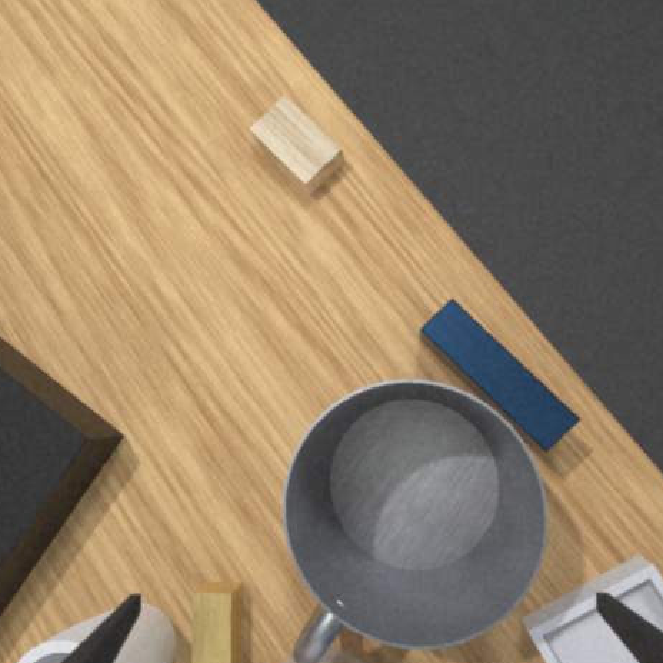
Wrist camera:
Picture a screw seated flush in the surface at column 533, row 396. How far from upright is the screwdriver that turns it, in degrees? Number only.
0
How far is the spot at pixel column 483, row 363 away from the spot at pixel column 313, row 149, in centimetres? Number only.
13.3
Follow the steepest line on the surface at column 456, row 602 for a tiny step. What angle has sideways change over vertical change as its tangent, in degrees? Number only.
2
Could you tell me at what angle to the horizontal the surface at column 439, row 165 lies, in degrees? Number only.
0
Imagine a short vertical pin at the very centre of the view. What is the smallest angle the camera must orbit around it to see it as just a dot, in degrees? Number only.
12
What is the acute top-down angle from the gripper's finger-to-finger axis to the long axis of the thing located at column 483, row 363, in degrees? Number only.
46
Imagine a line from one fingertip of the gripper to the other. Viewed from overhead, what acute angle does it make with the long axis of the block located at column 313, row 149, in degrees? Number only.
47
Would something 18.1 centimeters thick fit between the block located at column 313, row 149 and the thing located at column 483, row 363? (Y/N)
N
